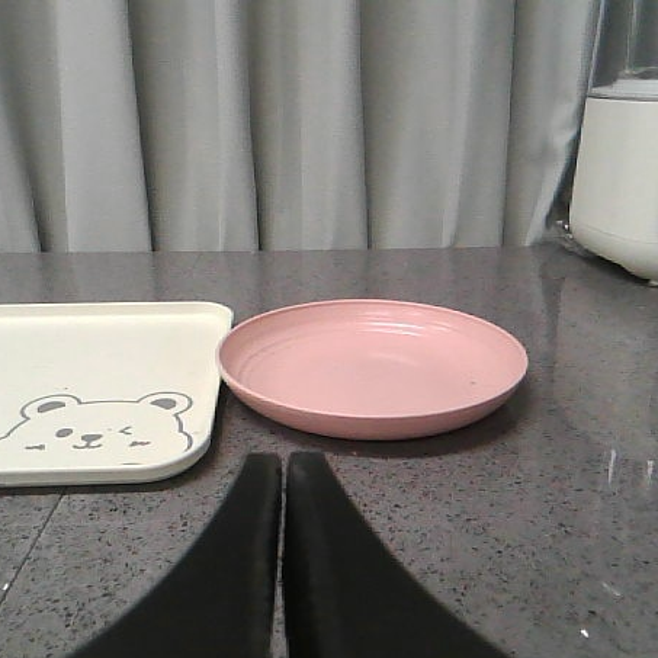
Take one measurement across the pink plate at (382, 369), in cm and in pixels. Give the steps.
Actual span ≈ 18.6 cm
Edges: (221, 369), (526, 369)
Apparent span = 526 - 221 = 305 px
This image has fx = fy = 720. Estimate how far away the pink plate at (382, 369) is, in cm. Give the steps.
Distance = focal length * actual span / apparent span = 720 * 18.6 / 305 = 43.9 cm
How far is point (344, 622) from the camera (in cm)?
7.1
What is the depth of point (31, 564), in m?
0.315
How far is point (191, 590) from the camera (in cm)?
7.7
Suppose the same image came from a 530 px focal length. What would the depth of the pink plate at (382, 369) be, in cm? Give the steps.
Distance = focal length * actual span / apparent span = 530 * 18.6 / 305 = 32.3 cm
